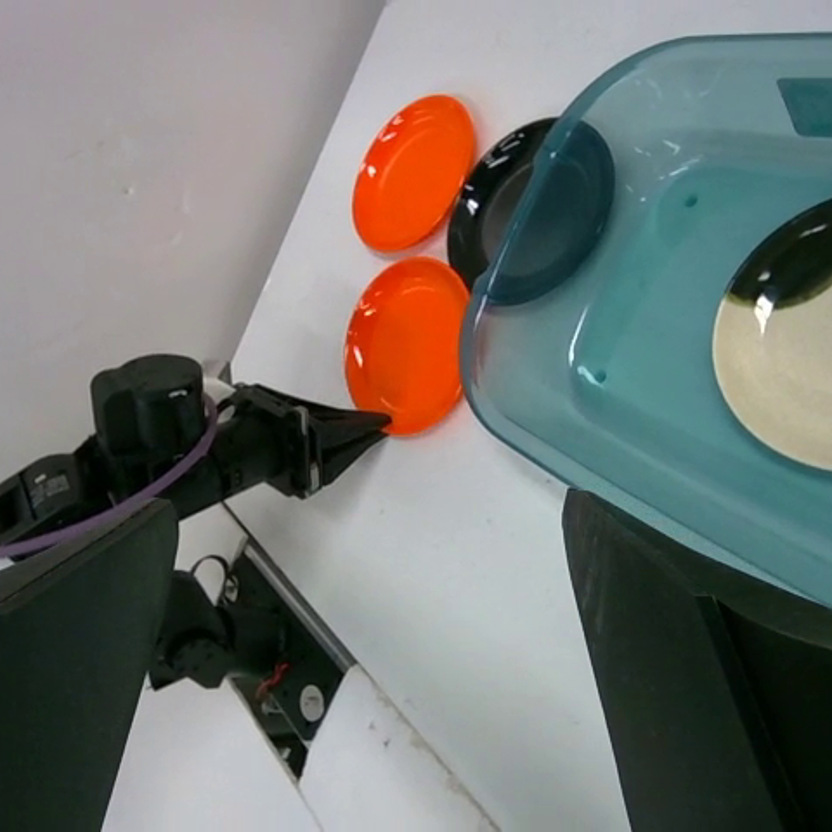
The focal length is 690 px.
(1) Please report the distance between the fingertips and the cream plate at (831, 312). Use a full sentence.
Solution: The cream plate at (831, 312) sits 13.0 inches from the gripper's fingertips.
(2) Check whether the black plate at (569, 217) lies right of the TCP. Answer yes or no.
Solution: yes
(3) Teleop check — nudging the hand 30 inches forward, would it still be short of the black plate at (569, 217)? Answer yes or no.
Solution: no
